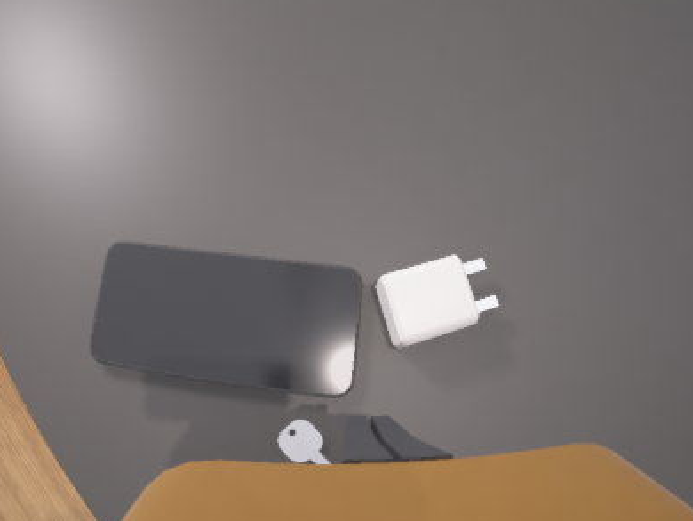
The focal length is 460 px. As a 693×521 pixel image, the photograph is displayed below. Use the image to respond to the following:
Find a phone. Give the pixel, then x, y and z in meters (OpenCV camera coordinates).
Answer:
(228, 319), at (-0.062, 0.031, 0.235)

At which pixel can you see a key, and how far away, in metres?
(302, 443), 0.228 metres

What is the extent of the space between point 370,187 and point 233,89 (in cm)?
11.2

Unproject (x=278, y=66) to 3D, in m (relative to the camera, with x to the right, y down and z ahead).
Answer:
(-0.045, -0.132, 0.288)

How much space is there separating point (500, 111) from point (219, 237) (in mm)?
209

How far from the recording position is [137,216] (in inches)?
9.90

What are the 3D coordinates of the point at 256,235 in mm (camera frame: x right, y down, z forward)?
(-51, -14, 257)

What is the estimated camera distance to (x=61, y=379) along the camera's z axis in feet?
0.73

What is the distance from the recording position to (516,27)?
1.062ft

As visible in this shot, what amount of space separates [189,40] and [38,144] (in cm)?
13.2

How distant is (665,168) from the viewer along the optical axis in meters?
0.31

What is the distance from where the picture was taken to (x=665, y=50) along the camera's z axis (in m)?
0.35

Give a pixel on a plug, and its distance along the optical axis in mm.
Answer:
(430,299), 233 mm

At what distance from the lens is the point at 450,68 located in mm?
303

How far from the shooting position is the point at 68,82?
0.886 ft

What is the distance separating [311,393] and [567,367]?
15.8 centimetres

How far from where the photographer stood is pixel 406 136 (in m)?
0.28
